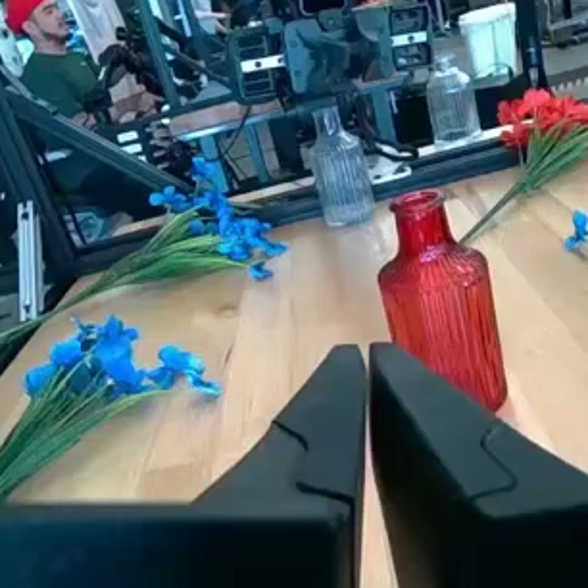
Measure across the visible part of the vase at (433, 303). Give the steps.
Actual span: about 5.3 cm
Opposite edges: (385, 311), (491, 295)
Span in the image = sqrt((491 - 385)^2 + (311 - 295)^2) = 107 px
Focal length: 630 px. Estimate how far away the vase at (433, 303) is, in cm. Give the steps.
Depth = focal length * actual span / span in the image = 630 * 5.3 / 107 = 31.2 cm
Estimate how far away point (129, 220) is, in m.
0.88
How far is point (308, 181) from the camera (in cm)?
79.3
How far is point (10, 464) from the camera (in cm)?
40.2
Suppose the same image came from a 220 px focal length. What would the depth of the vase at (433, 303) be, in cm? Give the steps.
Depth = focal length * actual span / span in the image = 220 * 5.3 / 107 = 10.9 cm
